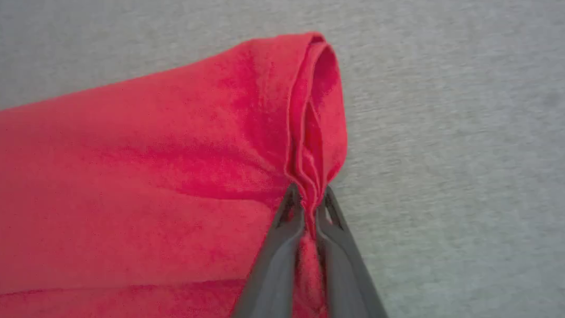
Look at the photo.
Q: Find the distance between the garment at (147, 188) and the camera.
A: 11.7 centimetres.
Q: What distance is the point at (488, 316) from the camera at?
A: 9.4 centimetres.
Q: i need the depth for the point at (530, 69)
A: 11.0 centimetres.
